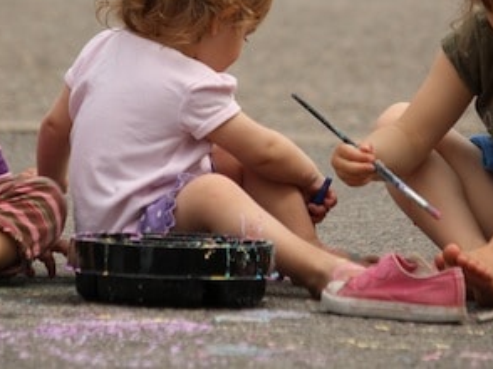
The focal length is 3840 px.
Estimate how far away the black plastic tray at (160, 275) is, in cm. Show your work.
Edge pixels: (75, 269), (271, 273)
Actual size across the view ≈ 38.4 cm
Apparent size = sqrt((271 - 75)^2 + (273 - 269)^2) = 196 px
Distance = focal length * actual size / apparent size = 3840 * 38.4 / 196 = 752.3 cm
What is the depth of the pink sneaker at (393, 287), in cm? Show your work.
Edge pixels: (321, 291), (466, 304)
Actual size across the view ≈ 27.7 cm
Apparent size = sqrt((466 - 321)^2 + (304 - 291)^2) = 146 px
Distance = focal length * actual size / apparent size = 3840 * 27.7 / 146 = 728.5 cm
